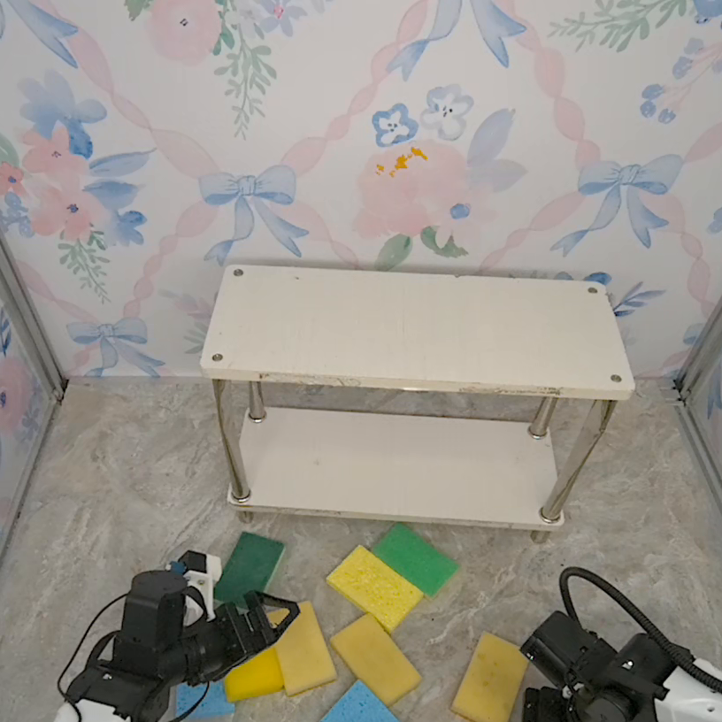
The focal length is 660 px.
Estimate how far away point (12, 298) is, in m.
1.081
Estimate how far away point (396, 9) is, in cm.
80.9
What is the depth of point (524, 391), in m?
0.755
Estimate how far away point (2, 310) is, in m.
1.085
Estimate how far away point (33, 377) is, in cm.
120.3
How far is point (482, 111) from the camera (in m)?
0.902
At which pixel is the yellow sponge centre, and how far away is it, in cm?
(364, 646), 90.0 cm
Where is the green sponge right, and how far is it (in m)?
(430, 571), 0.965 m
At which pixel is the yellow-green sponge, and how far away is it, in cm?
(377, 588), 94.7 cm
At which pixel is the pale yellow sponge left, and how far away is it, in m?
(305, 660), 0.882 m
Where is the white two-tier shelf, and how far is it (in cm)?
(331, 391), 121.9 cm
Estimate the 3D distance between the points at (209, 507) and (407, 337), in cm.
44.8
